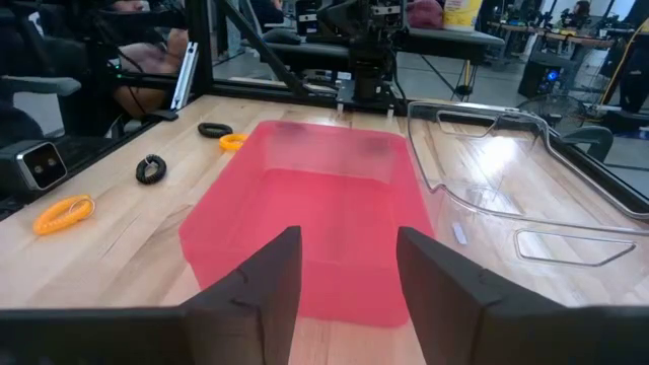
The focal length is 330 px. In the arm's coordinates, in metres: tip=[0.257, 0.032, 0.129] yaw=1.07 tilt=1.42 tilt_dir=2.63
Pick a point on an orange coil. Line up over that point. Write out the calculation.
Orange coil: at (230, 142)
Where the gripper would land: below the picture
Gap right in the picture ≈ -0.142 m
Gap up in the picture ≈ 0.387 m
Picture right, in the arm's axes = (cos(yaw), sin(yaw)) = (cos(1.07), sin(1.07)) = (0.480, 0.877)
Picture up, in the arm's axes = (-sin(yaw), cos(yaw)) = (-0.877, 0.480)
Move = gap right × picture right + gap up × picture up = -0.142 × (0.480, 0.877) + 0.387 × (-0.877, 0.480) = (-0.408, 0.061) m
Target = tip + move = (0.257, 0.032) + (-0.408, 0.061) = (-0.151, 0.093) m
Distance to move = √((-0.408)² + 0.061²) = 0.413 m
Lined up to begin with (within 0.02 m)? 0.413 ≥ 0.02, so no
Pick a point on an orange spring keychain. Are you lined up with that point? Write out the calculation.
Orange spring keychain: at (73, 209)
Where the gripper would land: below the picture
Gap right in the picture ≈ -0.264 m
Gap up in the picture ≈ 0.202 m
Picture right, in the arm's axes = (cos(yaw), sin(yaw)) = (cos(1.07), sin(1.07)) = (0.480, 0.877)
Picture up, in the arm's axes = (-sin(yaw), cos(yaw)) = (-0.877, 0.480)
Move = gap right × picture right + gap up × picture up = -0.264 × (0.480, 0.877) + 0.202 × (-0.877, 0.480) = (-0.304, -0.135) m
Target = tip + move = (0.257, 0.032) + (-0.304, -0.135) = (-0.047, -0.103) m
Distance to move = √((-0.304)² + (-0.135)²) = 0.333 m
Lined up (within 0.02 m)? 0.333 ≥ 0.02, so no
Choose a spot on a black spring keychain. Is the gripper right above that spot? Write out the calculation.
Black spring keychain: at (154, 160)
Where the gripper would land: below the picture
Gap right in the picture ≈ -0.223 m
Gap up in the picture ≈ 0.308 m
Picture right, in the arm's axes = (cos(yaw), sin(yaw)) = (cos(1.07), sin(1.07)) = (0.480, 0.877)
Picture up, in the arm's axes = (-sin(yaw), cos(yaw)) = (-0.877, 0.480)
Move = gap right × picture right + gap up × picture up = -0.223 × (0.480, 0.877) + 0.308 × (-0.877, 0.480) = (-0.377, -0.048) m
Target = tip + move = (0.257, 0.032) + (-0.377, -0.048) = (-0.120, -0.016) m
Distance to move = √((-0.377)² + (-0.048)²) = 0.380 m
Lined up (within 0.02 m)? 0.380 ≥ 0.02, so no
